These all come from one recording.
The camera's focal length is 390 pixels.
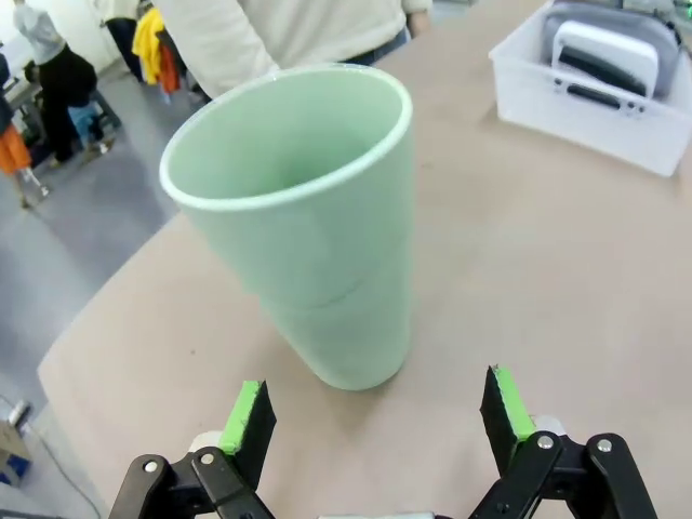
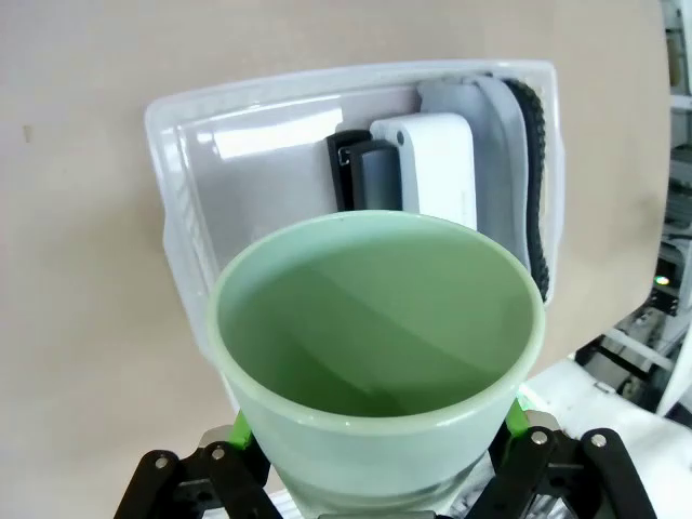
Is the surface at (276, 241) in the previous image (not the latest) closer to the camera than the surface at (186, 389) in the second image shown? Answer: yep
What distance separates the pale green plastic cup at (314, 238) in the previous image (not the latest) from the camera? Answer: about 10.7 centimetres
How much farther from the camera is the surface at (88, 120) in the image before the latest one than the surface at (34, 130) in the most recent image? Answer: 228.5 centimetres
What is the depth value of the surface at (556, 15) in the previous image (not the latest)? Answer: about 37.4 centimetres
